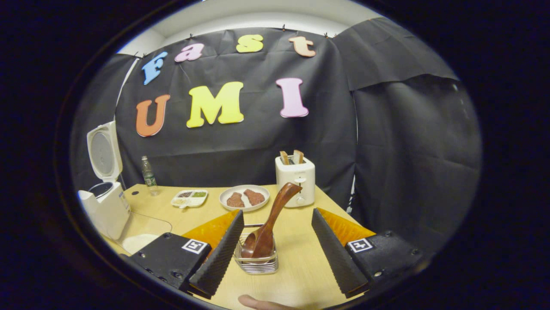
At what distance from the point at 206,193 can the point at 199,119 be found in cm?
46.9

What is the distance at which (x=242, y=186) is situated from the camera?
0.593 meters

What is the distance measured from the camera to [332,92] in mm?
745

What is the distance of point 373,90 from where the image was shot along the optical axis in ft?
1.848

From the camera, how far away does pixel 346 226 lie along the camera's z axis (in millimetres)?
93

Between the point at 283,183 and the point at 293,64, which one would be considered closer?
the point at 283,183

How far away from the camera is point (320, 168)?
2.685 feet

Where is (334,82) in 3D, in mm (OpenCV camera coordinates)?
(401, -569, 732)

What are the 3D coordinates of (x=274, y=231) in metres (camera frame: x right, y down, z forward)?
(0.000, 0.225, 0.318)

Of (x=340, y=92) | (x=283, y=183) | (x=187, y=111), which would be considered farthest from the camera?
(x=340, y=92)

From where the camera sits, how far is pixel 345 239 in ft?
0.246

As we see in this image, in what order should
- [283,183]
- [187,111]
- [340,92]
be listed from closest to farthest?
[283,183] → [187,111] → [340,92]

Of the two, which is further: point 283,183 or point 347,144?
point 347,144

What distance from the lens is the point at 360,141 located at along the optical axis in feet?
2.487

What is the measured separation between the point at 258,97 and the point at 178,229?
2.606 ft

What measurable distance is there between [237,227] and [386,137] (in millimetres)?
817

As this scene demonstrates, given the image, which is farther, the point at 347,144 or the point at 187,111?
the point at 347,144

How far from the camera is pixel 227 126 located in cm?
71.5

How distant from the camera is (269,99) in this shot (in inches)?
28.24

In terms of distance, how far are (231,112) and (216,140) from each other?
19.4 cm

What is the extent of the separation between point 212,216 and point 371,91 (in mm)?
1056

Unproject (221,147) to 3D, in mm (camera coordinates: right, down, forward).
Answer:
(-292, -62, 716)

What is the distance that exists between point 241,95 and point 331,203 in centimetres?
76.2
